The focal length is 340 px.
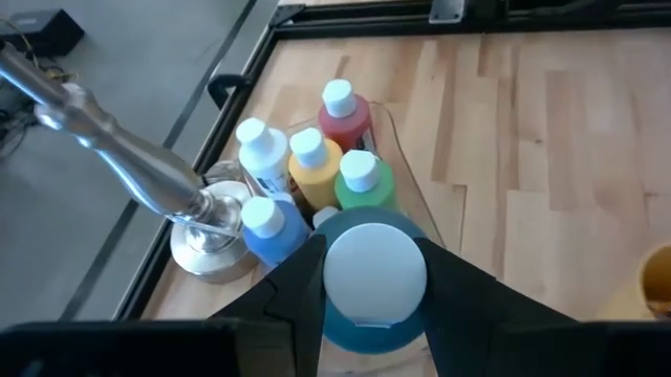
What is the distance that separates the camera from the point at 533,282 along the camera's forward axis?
34.0 cm

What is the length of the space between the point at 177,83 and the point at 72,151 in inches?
32.43

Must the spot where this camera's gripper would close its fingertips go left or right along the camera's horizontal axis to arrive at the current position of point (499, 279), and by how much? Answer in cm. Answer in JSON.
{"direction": "right", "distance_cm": 15.6}

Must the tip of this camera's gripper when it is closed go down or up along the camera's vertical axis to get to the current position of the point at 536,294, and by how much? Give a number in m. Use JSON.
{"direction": "down", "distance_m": 0.083}

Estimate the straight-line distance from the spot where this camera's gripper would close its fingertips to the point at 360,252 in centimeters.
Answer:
2.0

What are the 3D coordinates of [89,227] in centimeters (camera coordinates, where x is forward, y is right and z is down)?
(185.5, -137.3, 19.8)

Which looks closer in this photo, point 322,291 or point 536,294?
point 322,291

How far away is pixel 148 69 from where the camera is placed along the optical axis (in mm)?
2444

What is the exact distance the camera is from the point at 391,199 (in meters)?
0.28

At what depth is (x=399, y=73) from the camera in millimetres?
532

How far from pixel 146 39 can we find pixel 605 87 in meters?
3.10

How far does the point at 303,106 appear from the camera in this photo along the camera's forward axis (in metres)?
0.54

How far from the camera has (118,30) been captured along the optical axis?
282.3 cm

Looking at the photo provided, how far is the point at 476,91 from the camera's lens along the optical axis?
48.0 cm

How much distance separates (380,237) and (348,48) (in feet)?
1.85

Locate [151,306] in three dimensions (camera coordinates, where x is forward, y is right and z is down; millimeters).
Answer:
(424, -235, 144)

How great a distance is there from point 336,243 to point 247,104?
0.54 meters

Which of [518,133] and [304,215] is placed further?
[518,133]

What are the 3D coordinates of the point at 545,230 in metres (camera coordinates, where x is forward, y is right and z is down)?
(0.362, 0.223, 0.042)

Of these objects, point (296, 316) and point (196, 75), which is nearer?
point (296, 316)

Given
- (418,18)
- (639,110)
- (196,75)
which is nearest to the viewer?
(639,110)

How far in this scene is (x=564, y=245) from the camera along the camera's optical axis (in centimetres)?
35.1

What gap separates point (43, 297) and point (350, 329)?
7.280 feet

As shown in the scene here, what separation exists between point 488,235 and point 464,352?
335 mm

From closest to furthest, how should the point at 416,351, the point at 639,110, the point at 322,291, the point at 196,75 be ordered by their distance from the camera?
1. the point at 322,291
2. the point at 416,351
3. the point at 639,110
4. the point at 196,75

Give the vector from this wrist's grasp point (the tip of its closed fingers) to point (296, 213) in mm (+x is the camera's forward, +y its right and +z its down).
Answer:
(172, -45, -1)

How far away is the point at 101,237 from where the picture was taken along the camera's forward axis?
5.910ft
